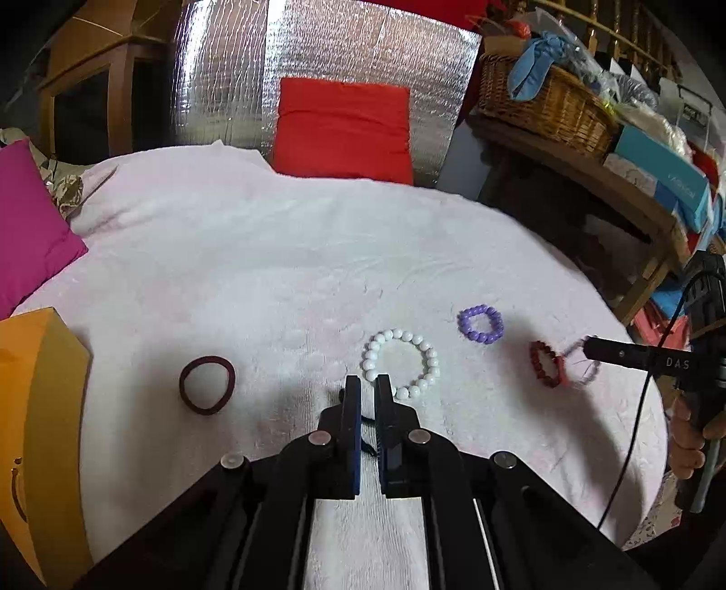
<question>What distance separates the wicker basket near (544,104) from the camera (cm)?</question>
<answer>43.7 cm.</answer>
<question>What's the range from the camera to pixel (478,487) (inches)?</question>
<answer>2.5 in.</answer>
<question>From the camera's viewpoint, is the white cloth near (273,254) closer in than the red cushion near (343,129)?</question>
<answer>Yes.</answer>
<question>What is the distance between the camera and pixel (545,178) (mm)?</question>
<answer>752 mm.</answer>
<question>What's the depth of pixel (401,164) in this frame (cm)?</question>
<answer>70.7 cm.</answer>
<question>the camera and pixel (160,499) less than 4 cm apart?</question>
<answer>No.</answer>
